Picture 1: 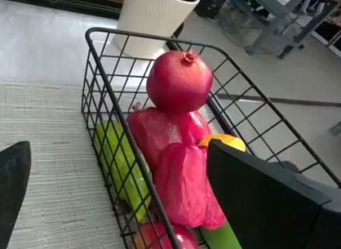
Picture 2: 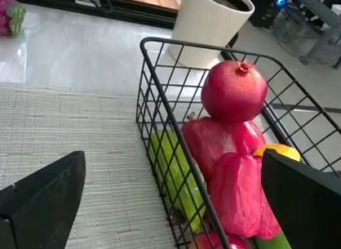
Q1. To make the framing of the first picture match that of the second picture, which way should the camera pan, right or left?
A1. left

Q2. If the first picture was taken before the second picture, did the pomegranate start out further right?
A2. no

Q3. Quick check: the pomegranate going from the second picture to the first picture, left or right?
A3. left

